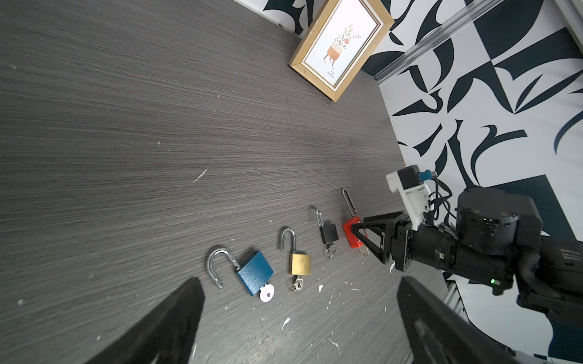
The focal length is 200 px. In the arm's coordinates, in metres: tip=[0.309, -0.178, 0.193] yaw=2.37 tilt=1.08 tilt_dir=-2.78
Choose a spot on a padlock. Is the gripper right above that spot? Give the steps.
Padlock: at (256, 272)
Where the gripper would land: (193, 287)
Gap right in the image ≈ 0.067 m
Gap up in the image ≈ 0.015 m
Image right, in the arm's axes = (cos(yaw), sin(yaw)) = (cos(2.37), sin(2.37)) = (-0.717, 0.697)
Image up, in the arm's axes = (-sin(yaw), cos(yaw)) = (-0.697, -0.717)
Move = gap right * image right + gap up * image up = 0.067 * (-0.717, 0.697) + 0.015 * (-0.697, -0.717) = (-0.058, 0.036) m
New position = tip + move = (0.309, -0.178) + (-0.058, 0.036) = (0.251, -0.142) m
Length of the move = sqrt((-0.058)^2 + 0.036^2) = 0.068 m
Lined up (within 0.02 m)? 0.068 >= 0.02, so no
